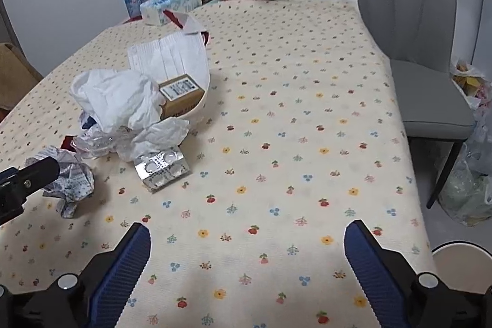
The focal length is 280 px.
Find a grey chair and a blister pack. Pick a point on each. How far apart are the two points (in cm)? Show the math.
Grey chair: at (407, 29), depth ≈ 87.0 cm
Blister pack: at (163, 169), depth ≈ 23.2 cm
Gap in the image plane ≈ 81.8 cm
Depth gap = 87.0 − 23.2 = 63.8 cm
Distance = √(gap in the image plane² + depth gap²) = √(81.8² + 63.8²) = 103.7 cm
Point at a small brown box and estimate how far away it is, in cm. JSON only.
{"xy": [181, 93], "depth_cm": 25.9}
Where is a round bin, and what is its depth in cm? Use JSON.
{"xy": [472, 269], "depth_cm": 43.4}
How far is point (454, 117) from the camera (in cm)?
67.3
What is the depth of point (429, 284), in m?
0.063
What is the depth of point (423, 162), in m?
1.095
